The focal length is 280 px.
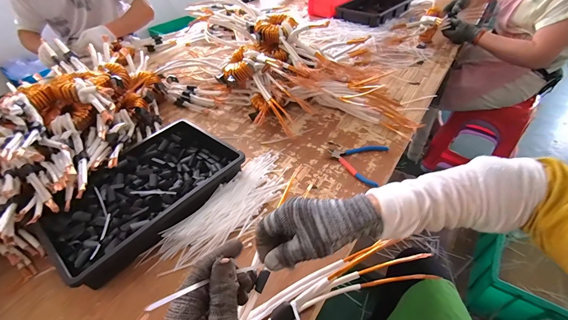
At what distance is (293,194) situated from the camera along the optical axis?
1.964 ft

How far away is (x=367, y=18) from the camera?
1.293 m

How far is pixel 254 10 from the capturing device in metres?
0.873

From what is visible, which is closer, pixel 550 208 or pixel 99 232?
pixel 550 208

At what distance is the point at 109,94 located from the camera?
23.52 inches

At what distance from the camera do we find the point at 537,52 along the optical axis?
1.053m

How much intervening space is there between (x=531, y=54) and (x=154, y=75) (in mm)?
1369

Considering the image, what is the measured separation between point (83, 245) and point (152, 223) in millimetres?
114

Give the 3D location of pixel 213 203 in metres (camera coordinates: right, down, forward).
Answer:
(-0.143, 0.088, 0.557)

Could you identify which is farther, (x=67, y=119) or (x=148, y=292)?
(x=67, y=119)

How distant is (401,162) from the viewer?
1.630 meters

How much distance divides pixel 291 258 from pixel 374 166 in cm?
42.0

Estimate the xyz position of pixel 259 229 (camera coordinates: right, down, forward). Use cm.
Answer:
(-2.7, 7.8, 31.1)

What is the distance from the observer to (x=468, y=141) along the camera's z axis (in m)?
1.740

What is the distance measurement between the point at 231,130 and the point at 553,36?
1.175 m

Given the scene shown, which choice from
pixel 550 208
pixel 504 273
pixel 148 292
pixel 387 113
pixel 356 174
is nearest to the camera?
pixel 550 208

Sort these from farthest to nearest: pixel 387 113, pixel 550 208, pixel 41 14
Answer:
pixel 41 14, pixel 387 113, pixel 550 208

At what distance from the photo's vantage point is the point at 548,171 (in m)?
0.290

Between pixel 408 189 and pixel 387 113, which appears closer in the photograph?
pixel 408 189

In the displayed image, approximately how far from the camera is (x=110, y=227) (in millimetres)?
500

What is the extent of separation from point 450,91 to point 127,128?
4.198 ft

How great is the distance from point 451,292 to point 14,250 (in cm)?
86.8

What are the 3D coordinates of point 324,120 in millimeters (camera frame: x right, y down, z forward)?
(115, -115, 794)
